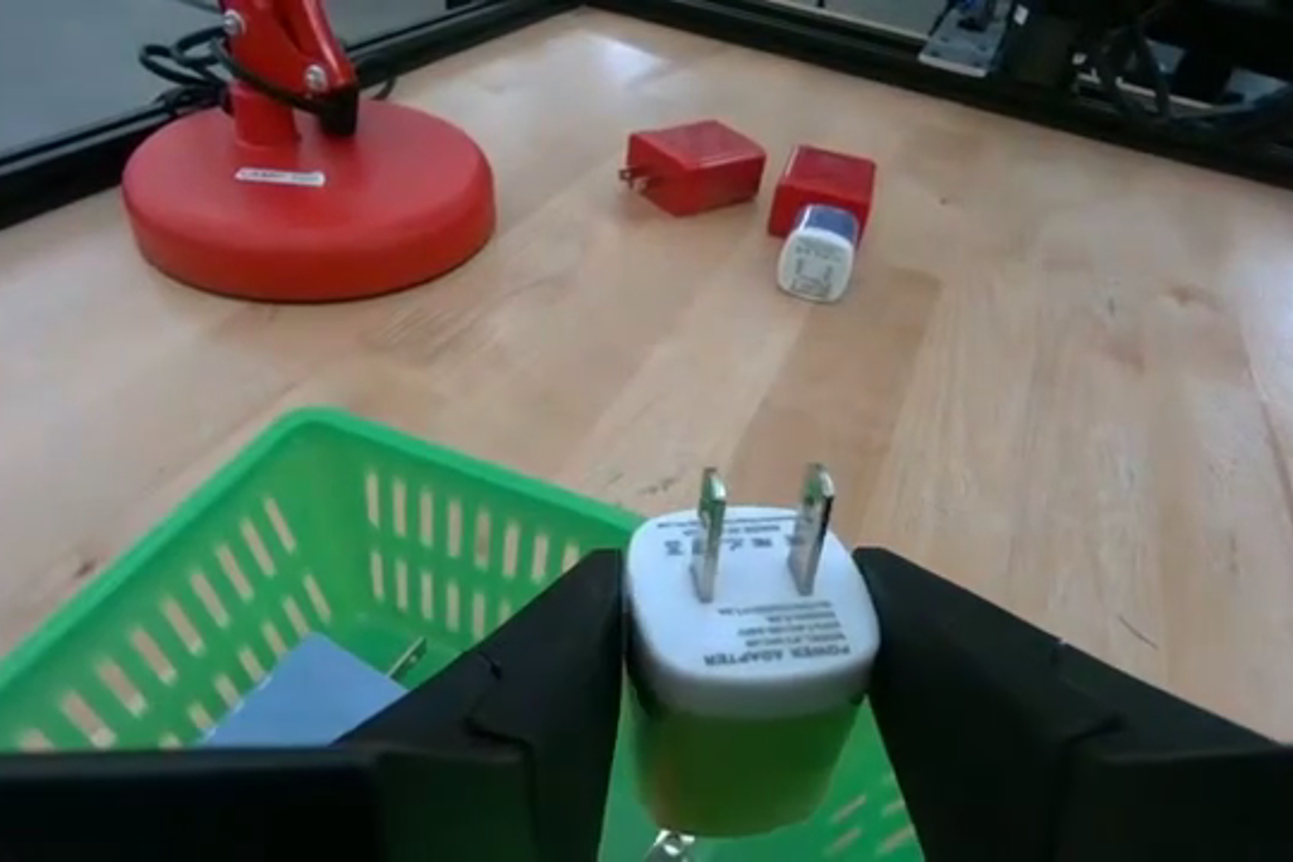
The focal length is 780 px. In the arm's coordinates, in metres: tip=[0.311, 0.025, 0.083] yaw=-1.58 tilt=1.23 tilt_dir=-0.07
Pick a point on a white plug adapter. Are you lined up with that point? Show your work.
White plug adapter: at (745, 647)
Spot straight below the gripper: (734, 574)
Gap right in the picture: about -0.003 m
Gap up in the picture: about -0.022 m
Picture right, in the arm's axes = (cos(yaw), sin(yaw)) = (cos(-1.58), sin(-1.58)) = (-0.009, -1.000)
Picture up, in the arm's axes = (-sin(yaw), cos(yaw)) = (1.000, -0.009)
Move = gap right * picture right + gap up * picture up = -0.003 * (-0.009, -1.000) + (-0.022) * (1.000, -0.009) = (-0.022, 0.003) m
Goal = tip + move = (0.311, 0.025) + (-0.022, 0.003) = (0.289, 0.028) m
Length of the move = sqrt((-0.022)^2 + 0.003^2) = 0.022 m
Lined up (within 0.02 m)? 0.022 >= 0.02, so no
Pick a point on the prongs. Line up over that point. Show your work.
Prongs: at (709, 537)
Spot straight below the gripper: (734, 574)
Gap right in the picture: about -0.007 m
Gap up in the picture: about -0.010 m (measured in the arm's xy plane; from this camera angle, the point appears above the landing spot)
Picture right, in the arm's axes = (cos(yaw), sin(yaw)) = (cos(-1.58), sin(-1.58)) = (-0.009, -1.000)
Picture up, in the arm's axes = (-sin(yaw), cos(yaw)) = (1.000, -0.009)
Move = gap right * picture right + gap up * picture up = -0.007 * (-0.009, -1.000) + (-0.010) * (1.000, -0.009) = (-0.010, 0.007) m
Goal = tip + move = (0.311, 0.025) + (-0.010, 0.007) = (0.301, 0.032) m
Length of the move = sqrt((-0.010)^2 + 0.007^2) = 0.012 m
Lined up already (within 0.02 m)? 0.012 < 0.02, so yes
